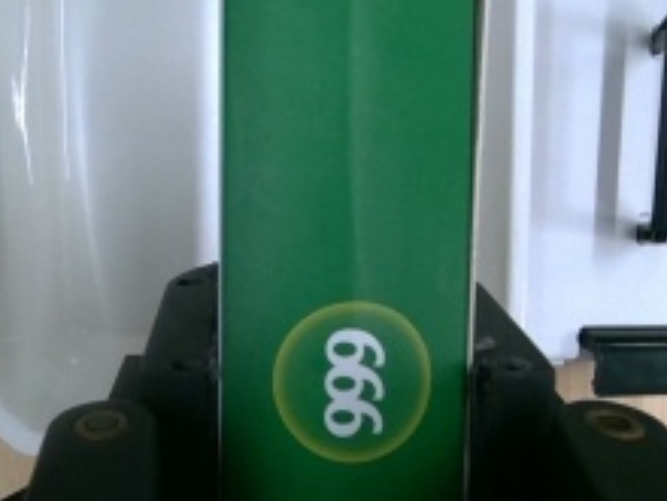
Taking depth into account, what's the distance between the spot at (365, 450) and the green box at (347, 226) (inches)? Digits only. 1.0
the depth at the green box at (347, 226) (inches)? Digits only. 2.9
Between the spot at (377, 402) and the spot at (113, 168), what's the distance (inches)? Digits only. 10.4
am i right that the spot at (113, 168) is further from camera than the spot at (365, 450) yes
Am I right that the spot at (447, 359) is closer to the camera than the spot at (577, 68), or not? yes
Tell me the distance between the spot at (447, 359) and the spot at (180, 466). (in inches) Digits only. 1.4
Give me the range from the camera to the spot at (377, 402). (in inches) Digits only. 3.0
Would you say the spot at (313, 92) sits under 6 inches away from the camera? yes
